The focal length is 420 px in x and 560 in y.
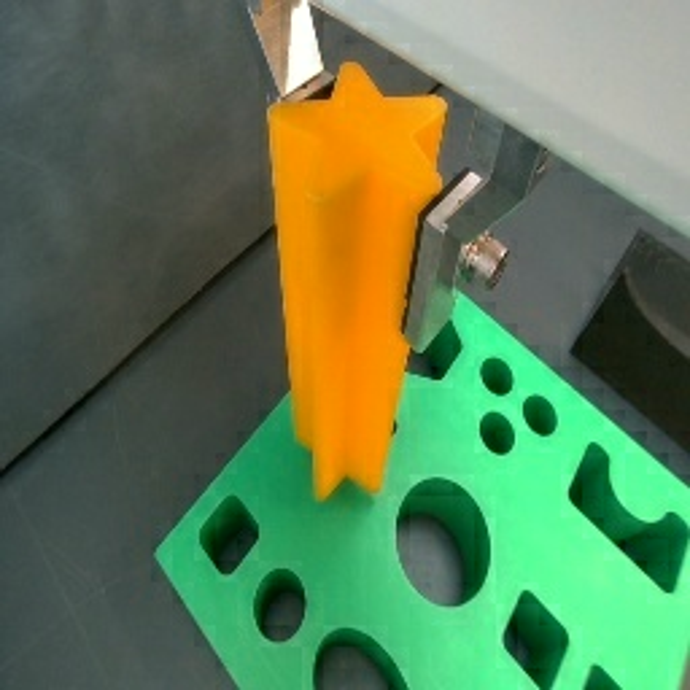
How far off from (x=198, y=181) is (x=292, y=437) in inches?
7.79

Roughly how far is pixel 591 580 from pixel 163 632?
0.806 feet

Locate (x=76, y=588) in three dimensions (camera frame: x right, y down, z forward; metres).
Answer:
(-0.161, 0.112, 0.259)

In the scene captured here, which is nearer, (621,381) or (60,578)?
(60,578)

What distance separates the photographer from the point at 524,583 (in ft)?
0.74

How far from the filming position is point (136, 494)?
285mm

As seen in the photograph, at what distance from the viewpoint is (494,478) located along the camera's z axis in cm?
24.9

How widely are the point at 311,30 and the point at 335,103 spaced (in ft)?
0.06

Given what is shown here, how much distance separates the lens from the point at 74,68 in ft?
0.95

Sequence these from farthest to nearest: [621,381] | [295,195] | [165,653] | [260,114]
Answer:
[260,114], [621,381], [165,653], [295,195]

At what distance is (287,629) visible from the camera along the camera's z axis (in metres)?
0.25

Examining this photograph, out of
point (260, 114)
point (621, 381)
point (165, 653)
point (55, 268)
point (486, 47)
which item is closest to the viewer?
point (486, 47)

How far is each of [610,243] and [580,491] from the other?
0.719 ft

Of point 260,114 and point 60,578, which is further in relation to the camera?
point 260,114

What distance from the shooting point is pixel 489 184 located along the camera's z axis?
0.10 meters

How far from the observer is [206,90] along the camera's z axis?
34.9 cm

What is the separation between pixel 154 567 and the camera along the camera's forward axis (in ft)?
0.87

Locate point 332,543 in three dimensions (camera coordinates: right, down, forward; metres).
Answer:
(-0.002, 0.080, 0.230)

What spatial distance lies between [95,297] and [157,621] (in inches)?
7.07

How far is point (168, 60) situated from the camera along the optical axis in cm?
32.8

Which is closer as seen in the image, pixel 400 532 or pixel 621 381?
pixel 400 532

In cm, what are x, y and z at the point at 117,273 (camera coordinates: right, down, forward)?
(-16.9, -4.3, 32.2)
